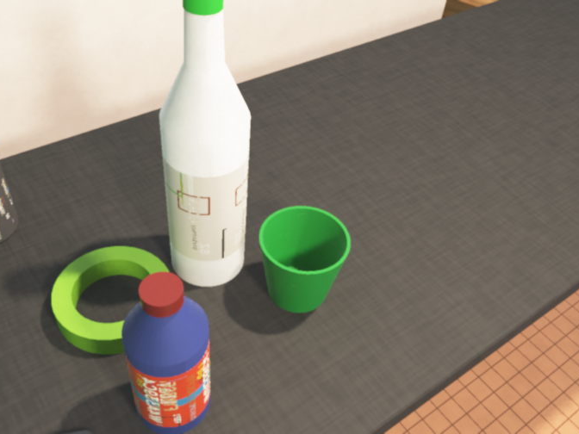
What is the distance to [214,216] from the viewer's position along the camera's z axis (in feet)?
1.788

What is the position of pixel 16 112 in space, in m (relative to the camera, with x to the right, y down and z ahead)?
(-0.447, -0.172, 0.990)

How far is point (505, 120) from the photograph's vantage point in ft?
2.854

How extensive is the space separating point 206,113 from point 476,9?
2.694 ft

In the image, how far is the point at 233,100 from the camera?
48.5cm

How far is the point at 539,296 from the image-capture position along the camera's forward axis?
643mm

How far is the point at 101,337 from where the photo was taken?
53.7 cm

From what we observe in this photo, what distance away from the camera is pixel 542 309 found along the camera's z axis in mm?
635

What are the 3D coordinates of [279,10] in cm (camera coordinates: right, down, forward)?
(-2.0, -40.8, 119.0)

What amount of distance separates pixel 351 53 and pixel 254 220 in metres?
0.408

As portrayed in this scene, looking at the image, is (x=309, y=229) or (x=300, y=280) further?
(x=309, y=229)

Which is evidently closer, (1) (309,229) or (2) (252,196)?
(1) (309,229)

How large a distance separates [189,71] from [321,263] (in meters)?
0.251

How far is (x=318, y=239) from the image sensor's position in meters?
0.614

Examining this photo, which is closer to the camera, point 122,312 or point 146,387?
point 146,387

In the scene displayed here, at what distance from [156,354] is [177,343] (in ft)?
0.055

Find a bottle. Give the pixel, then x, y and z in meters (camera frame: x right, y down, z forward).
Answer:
(205, 154), at (-0.069, -0.051, 0.492)

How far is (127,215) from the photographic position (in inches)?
26.60
